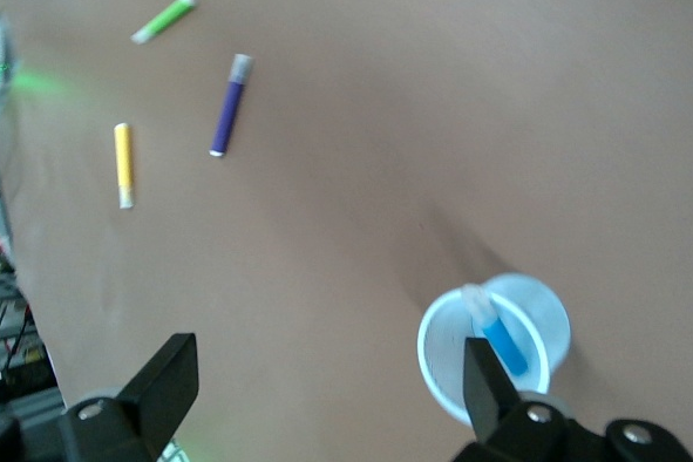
- how far is the blue marker at (x=475, y=298) away from the gripper tips
Roughly is fine. Tell me briefly.
- Around 151 millimetres, I'd say.
